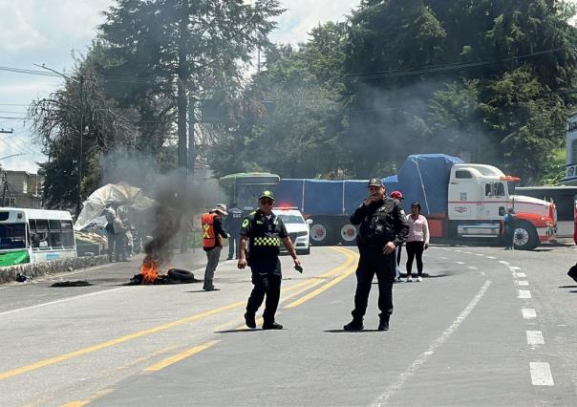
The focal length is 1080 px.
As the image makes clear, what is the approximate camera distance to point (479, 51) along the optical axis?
5822 centimetres

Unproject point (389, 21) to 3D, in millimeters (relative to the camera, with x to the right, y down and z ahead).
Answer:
(5879, -10616, 63094)

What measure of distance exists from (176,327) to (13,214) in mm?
17591

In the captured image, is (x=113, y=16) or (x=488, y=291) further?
(x=113, y=16)

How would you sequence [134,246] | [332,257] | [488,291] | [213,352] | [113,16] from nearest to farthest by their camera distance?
[213,352] → [488,291] → [332,257] → [134,246] → [113,16]

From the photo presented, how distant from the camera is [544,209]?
4041 cm

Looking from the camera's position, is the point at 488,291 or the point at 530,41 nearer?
the point at 488,291

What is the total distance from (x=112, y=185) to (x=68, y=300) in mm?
34178

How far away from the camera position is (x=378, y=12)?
63.5 meters

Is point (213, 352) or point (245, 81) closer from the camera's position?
point (213, 352)

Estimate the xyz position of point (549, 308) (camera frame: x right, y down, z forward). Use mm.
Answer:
(3869, 1549, 16016)

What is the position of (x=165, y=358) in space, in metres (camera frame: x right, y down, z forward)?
(-1.21, 1.53, 10.67)

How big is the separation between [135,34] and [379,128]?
1623 cm

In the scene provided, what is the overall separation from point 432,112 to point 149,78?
15.2 meters

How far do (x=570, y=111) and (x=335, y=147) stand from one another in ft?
46.2

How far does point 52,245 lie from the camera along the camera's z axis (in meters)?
32.8

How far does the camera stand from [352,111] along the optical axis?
210ft

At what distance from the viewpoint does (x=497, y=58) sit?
57.8 m

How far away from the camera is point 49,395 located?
28.2 feet

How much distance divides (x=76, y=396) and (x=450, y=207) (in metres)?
36.6

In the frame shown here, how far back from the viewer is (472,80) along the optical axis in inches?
2274

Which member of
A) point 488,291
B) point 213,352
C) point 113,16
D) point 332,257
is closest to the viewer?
point 213,352

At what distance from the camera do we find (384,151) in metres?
62.5
